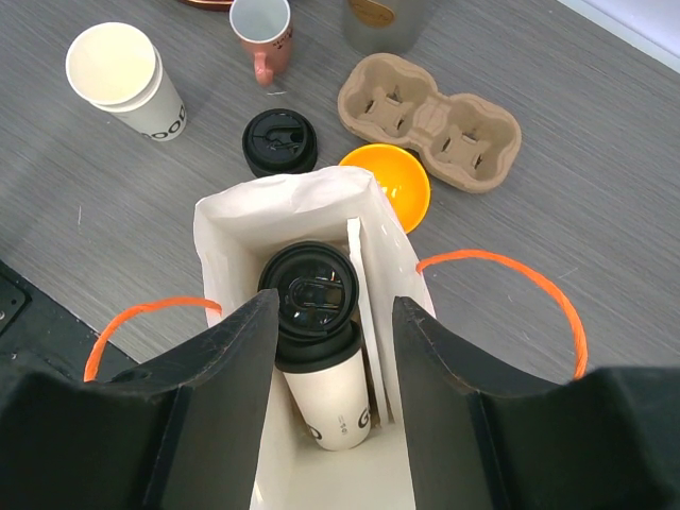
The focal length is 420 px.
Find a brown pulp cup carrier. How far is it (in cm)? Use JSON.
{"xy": [465, 138], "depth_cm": 51.7}
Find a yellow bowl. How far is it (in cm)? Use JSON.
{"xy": [395, 167], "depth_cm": 48.5}
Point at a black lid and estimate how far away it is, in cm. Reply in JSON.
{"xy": [279, 138], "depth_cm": 49.2}
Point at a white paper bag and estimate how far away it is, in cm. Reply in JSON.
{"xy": [244, 223], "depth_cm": 27.9}
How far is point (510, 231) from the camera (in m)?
0.519
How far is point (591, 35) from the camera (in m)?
0.555
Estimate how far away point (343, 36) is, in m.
0.553
